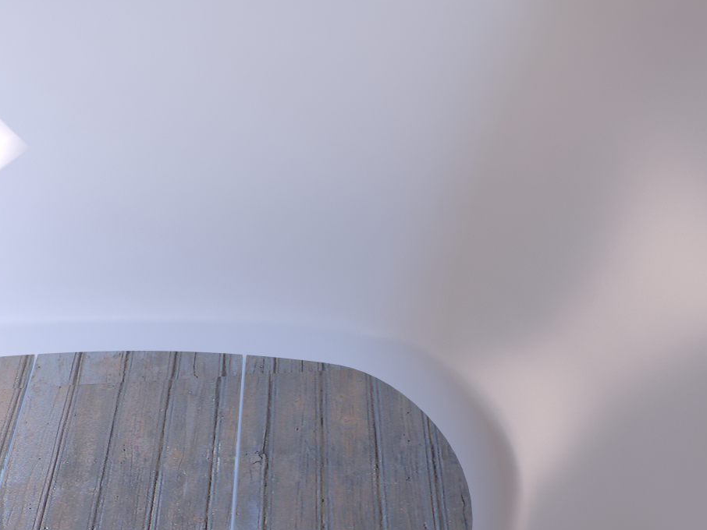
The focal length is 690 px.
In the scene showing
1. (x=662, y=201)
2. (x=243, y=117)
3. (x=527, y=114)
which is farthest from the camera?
(x=243, y=117)

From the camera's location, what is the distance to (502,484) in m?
1.06

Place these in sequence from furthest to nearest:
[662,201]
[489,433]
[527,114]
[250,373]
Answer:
[250,373] → [489,433] → [527,114] → [662,201]

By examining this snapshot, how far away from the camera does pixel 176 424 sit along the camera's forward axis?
1.18 metres

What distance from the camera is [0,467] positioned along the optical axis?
3.75 feet

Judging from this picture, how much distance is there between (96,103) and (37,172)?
177 mm

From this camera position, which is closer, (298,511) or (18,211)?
(298,511)

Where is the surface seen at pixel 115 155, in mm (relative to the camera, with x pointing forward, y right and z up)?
(1102, -381, 176)

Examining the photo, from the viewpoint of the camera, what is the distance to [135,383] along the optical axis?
123cm

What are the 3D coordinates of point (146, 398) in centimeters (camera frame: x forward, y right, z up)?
(121, -36, -23)

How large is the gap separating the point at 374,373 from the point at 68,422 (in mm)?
534

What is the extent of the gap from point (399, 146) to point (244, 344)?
1.55 feet

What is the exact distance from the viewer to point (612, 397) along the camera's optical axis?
0.95 metres

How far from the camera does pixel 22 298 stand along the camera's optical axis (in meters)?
1.27

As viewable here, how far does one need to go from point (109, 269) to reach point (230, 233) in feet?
0.80

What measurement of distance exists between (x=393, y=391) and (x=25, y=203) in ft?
2.31

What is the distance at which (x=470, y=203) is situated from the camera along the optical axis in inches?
41.3

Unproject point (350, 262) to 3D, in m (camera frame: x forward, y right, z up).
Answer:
(1.18, 0.00, 0.00)

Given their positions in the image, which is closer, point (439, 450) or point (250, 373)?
point (439, 450)

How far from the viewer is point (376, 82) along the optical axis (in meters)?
0.97

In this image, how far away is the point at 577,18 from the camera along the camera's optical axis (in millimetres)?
845

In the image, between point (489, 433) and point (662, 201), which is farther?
point (489, 433)

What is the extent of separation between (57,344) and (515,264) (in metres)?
0.84
